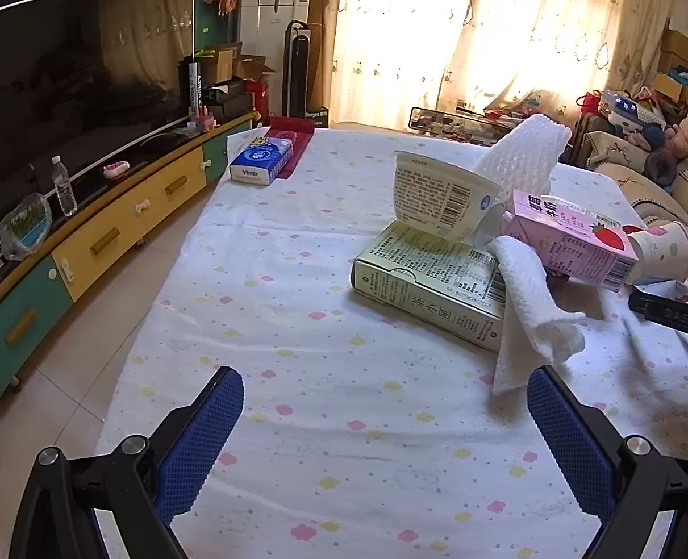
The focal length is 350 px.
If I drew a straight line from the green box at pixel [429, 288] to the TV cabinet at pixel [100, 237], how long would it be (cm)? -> 140 centimeters.
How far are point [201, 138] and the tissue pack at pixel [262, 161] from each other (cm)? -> 149 centimeters.
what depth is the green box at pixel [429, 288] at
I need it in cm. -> 22 centimeters.
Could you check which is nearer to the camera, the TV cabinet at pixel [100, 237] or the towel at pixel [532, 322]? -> The towel.
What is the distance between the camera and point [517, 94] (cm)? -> 227 centimeters.
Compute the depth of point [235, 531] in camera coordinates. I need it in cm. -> 13 centimeters.
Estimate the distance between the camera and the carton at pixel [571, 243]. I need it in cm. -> 23 centimeters.
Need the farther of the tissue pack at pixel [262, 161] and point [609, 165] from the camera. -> Point [609, 165].
